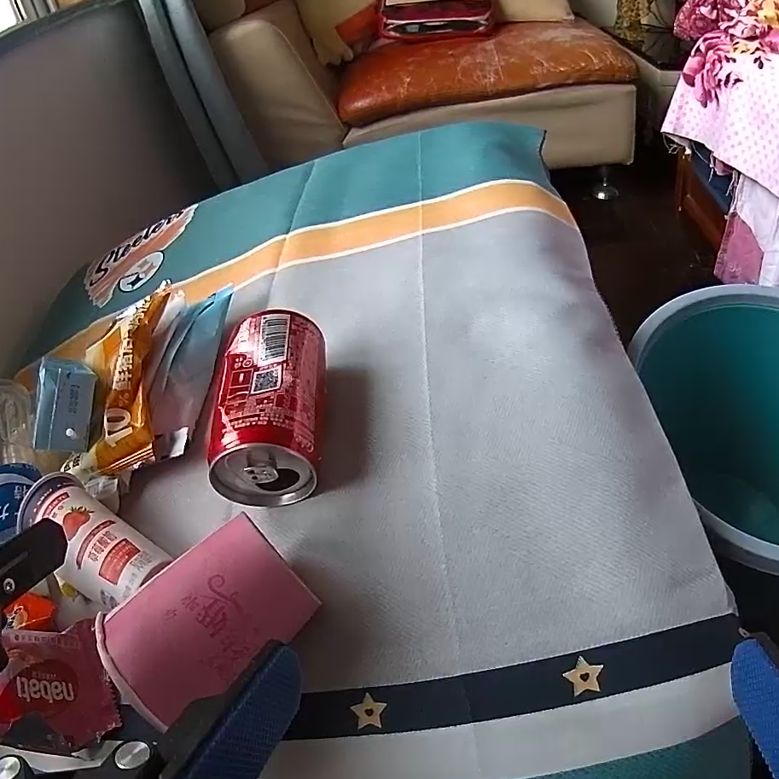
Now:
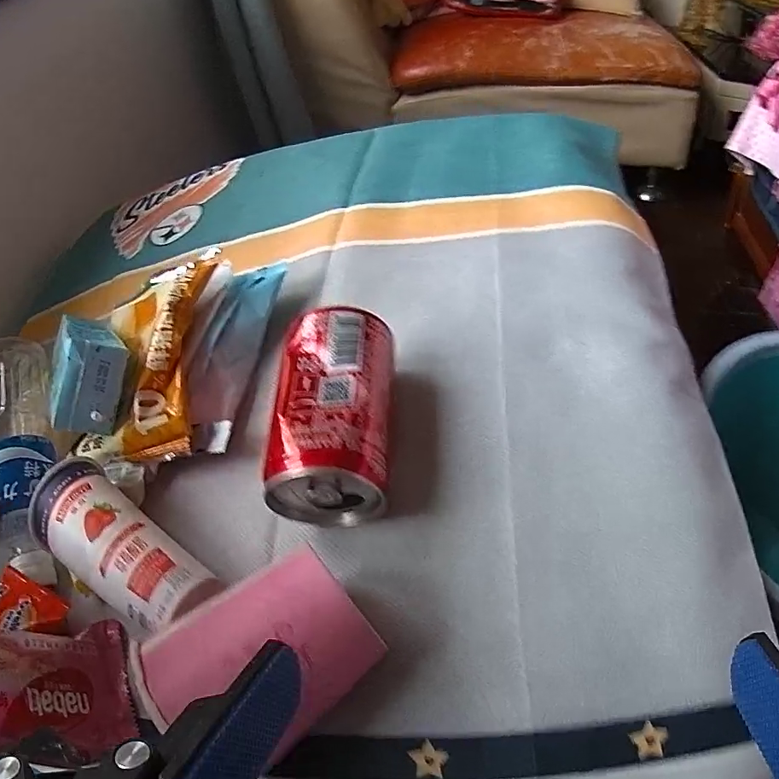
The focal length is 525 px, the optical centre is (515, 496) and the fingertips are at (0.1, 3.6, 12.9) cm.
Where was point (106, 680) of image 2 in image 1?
[90, 672]
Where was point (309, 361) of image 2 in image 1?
[243, 359]
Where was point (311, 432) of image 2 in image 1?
[243, 415]
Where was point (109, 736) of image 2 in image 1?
[94, 723]
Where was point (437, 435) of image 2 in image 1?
[366, 417]
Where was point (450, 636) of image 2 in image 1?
[382, 593]
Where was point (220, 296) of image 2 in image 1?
[175, 322]
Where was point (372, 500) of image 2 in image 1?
[306, 475]
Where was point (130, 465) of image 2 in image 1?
[106, 478]
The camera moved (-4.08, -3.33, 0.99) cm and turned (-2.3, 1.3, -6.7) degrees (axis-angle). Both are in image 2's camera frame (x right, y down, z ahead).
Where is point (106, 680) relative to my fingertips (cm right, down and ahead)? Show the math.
In image 1: (90, 672)
Lens distortion: too large to triangulate
Depth by eye ≈ 19.3 cm
Right of the camera ≈ -20.7 cm
Down from the camera ≈ 9.3 cm
From the fingertips = (right, down, depth) - fingertips = (-20.7, 9.3, 19.3) - (0.1, 3.6, 12.9) = (-20.8, 5.7, 6.4) cm
Between the fingers? no
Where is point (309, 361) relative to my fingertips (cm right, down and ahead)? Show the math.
In image 1: (243, 359)
Lens distortion: too large to triangulate
Depth by eye ≈ 21.9 cm
Right of the camera ≈ -9.3 cm
Down from the camera ≈ -6.1 cm
From the fingertips = (right, down, depth) - fingertips = (-9.3, -6.1, 21.9) - (0.1, 3.6, 12.9) = (-9.4, -9.7, 9.0) cm
Between the fingers? no
